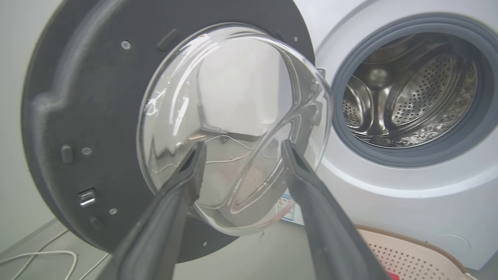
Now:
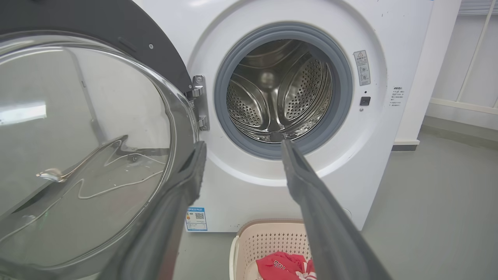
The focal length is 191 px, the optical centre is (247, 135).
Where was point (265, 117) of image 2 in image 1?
[366, 118]
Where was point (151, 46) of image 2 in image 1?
[295, 38]
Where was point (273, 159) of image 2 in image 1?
[384, 164]
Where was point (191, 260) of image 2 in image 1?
[275, 243]
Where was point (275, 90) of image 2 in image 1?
[385, 89]
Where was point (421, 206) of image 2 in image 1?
out of view
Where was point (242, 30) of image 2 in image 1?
[378, 23]
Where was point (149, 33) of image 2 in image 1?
[297, 26]
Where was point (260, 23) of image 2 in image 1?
[402, 14]
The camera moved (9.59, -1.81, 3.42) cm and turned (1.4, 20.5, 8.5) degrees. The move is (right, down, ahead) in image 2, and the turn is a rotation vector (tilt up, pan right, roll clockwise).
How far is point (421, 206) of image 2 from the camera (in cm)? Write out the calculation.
In image 1: out of view, so can't triangulate
Estimated depth ~ 77.0 cm
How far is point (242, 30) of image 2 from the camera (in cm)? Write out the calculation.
In image 1: (378, 23)
Lens distortion: too large to triangulate
Estimated depth ~ 41.9 cm
